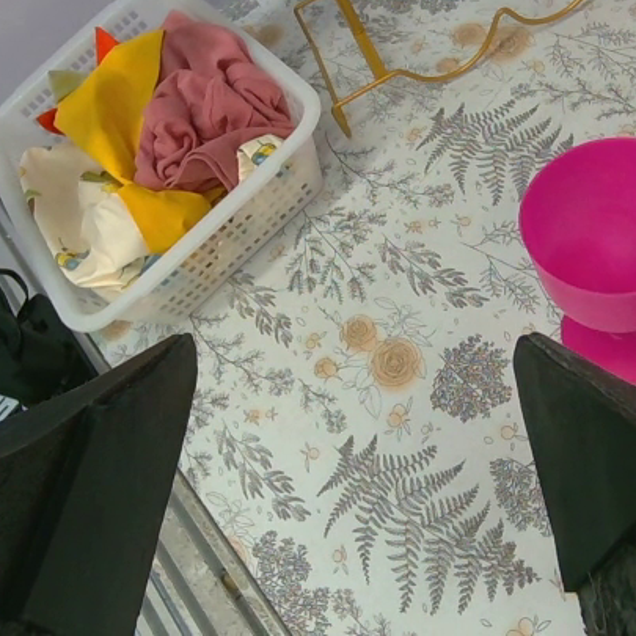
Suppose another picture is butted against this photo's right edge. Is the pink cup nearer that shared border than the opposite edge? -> Yes.
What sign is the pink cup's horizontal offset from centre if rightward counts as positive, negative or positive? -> Positive.
